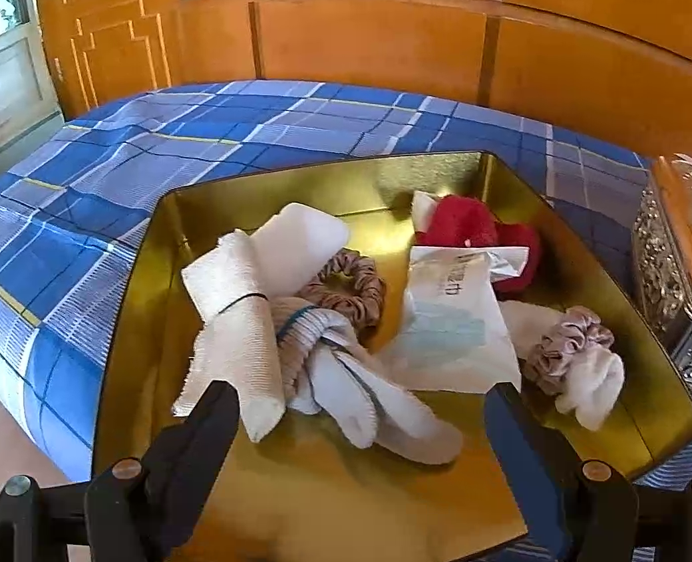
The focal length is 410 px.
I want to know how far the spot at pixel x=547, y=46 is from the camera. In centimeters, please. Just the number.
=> 44
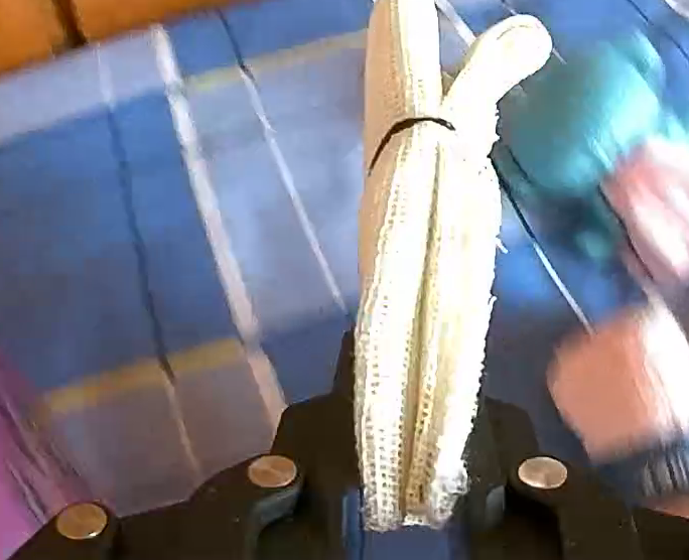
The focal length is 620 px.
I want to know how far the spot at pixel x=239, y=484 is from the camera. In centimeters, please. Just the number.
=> 8
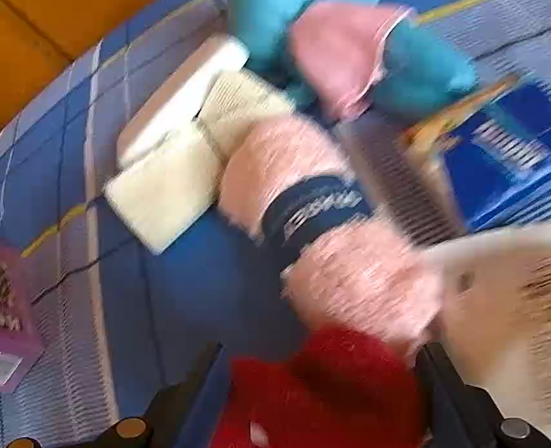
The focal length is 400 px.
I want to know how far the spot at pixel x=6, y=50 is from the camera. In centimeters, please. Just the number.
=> 35
